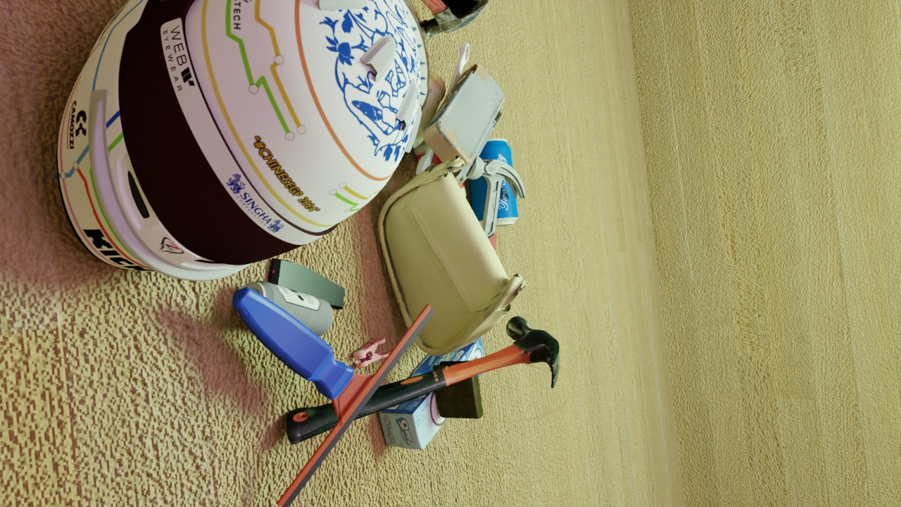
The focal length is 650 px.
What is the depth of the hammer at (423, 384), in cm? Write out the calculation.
Edges: (287, 415), (559, 355)
Real size parallel to the image plane ≈ 31.7 cm
Apparent size = √((559 - 287)² + (415 - 355)²) = 279 px
Distance = focal length · real size / apparent size = 650 · 31.7 / 279 = 73.9 cm
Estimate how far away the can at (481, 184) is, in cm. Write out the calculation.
Edges: (489, 140), (499, 226)
Real size parallel to the image plane ≈ 15.0 cm
Apparent size = √((499 - 489)² + (226 - 140)²) = 87 px
Distance = focal length · real size / apparent size = 650 · 15.0 / 87 = 112.1 cm
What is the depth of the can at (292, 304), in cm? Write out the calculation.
Edges: (251, 282), (327, 330)
Real size parallel to the image plane ≈ 9.4 cm
Apparent size = √((327 - 251)² + (330 - 282)²) = 90 px
Distance = focal length · real size / apparent size = 650 · 9.4 / 90 = 67.9 cm
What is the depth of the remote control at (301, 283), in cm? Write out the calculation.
Edges: (269, 267), (344, 298)
Real size parallel to the image plane ≈ 9.1 cm
Apparent size = √((344 - 269)² + (298 - 267)²) = 81 px
Distance = focal length · real size / apparent size = 650 · 9.1 / 81 = 73.0 cm
